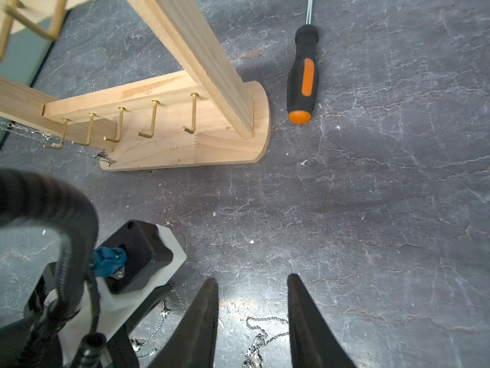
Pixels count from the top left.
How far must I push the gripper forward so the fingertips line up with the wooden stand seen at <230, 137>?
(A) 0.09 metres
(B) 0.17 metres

B

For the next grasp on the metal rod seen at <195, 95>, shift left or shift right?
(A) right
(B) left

B

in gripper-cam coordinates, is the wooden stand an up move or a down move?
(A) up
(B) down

A

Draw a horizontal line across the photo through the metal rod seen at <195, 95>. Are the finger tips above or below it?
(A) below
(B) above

A

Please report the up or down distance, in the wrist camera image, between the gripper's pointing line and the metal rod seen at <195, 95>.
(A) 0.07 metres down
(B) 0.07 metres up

B

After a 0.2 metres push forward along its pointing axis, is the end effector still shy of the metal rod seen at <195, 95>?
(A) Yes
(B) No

B

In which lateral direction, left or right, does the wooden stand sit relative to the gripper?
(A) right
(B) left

B

